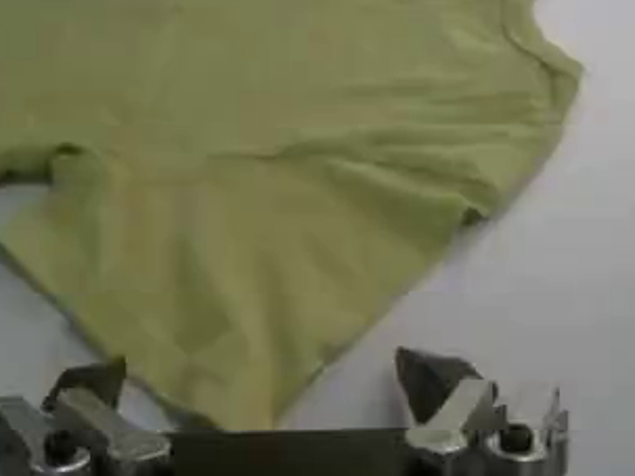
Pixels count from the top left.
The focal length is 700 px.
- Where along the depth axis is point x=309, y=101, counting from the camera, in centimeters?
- ~34.7 centimeters.
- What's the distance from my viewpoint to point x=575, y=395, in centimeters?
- ~22.5 centimeters.
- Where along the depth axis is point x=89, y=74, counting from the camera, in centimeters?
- ~37.1 centimeters.
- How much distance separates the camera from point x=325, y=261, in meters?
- ~0.266 meters.
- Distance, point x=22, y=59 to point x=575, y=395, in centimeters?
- ~33.5 centimeters.
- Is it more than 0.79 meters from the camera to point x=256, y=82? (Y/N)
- N.
